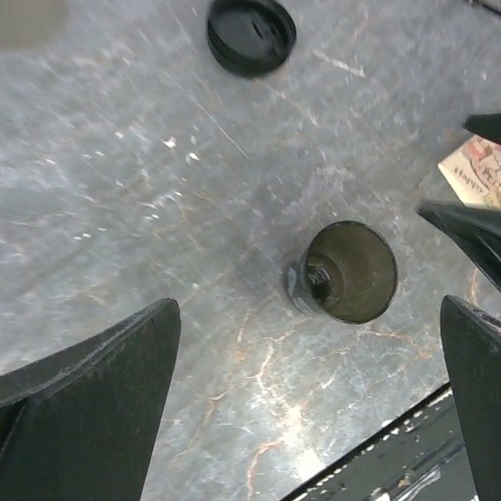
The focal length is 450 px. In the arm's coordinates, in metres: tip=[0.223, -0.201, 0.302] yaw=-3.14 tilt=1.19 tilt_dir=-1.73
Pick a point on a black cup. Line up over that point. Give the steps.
Black cup: pixel (341, 277)
Spot straight below the gripper: (191, 352)
Gap right in the image ≈ 0.145 m
Gap up in the image ≈ 0.078 m
Image right, in the arm's axes = (cos(yaw), sin(yaw)) = (cos(-3.14), sin(-3.14)) = (-1.000, -0.002)
Image up, in the arm's axes = (-sin(yaw), cos(yaw)) = (0.002, -1.000)
Move = gap right × image right + gap up × image up = 0.145 × (-1.000, -0.002) + 0.078 × (0.002, -1.000) = (-0.145, -0.078) m
Goal = tip + move = (0.223, -0.201) + (-0.145, -0.078) = (0.078, -0.279) m
Length of the move = √((-0.145)² + (-0.078)²) = 0.165 m
Lined up before moving (within 0.02 m)? 0.165 ≥ 0.02, so no
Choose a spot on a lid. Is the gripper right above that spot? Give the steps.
Lid: pixel (253, 33)
Spot straight below the gripper: (191, 352)
Gap right in the image ≈ 0.037 m
Gap up in the image ≈ 0.325 m
Image right, in the arm's axes = (cos(yaw), sin(yaw)) = (cos(-3.14), sin(-3.14)) = (-1.000, -0.002)
Image up, in the arm's axes = (-sin(yaw), cos(yaw)) = (0.002, -1.000)
Move = gap right × image right + gap up × image up = 0.037 × (-1.000, -0.002) + 0.325 × (0.002, -1.000) = (-0.036, -0.325) m
Goal = tip + move = (0.223, -0.201) + (-0.036, -0.325) = (0.187, -0.526) m
Length of the move = √((-0.036)² + (-0.325)²) = 0.327 m
Lined up (within 0.02 m)? 0.327 ≥ 0.02, so no
